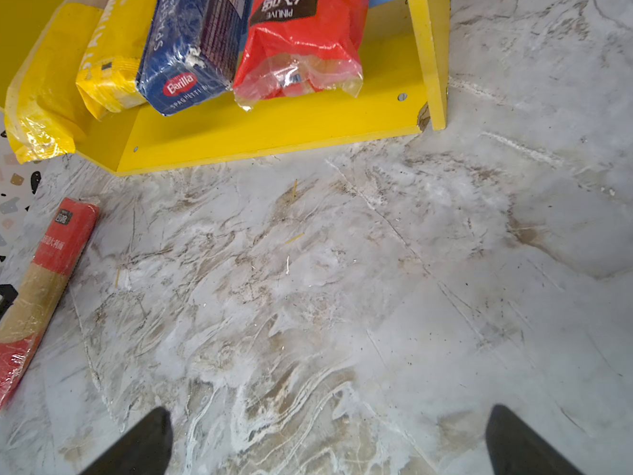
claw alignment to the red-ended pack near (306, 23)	1.0 cm left; 10.7 cm up
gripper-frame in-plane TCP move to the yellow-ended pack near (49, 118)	23.7 cm left; 5.1 cm up
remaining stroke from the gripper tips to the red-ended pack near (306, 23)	13.4 cm
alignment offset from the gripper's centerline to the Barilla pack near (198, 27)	8.0 cm left; 10.9 cm up
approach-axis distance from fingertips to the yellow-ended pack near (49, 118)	23.0 cm
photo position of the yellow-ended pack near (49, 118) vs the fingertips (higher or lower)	higher
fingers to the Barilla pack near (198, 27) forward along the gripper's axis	17.7 cm
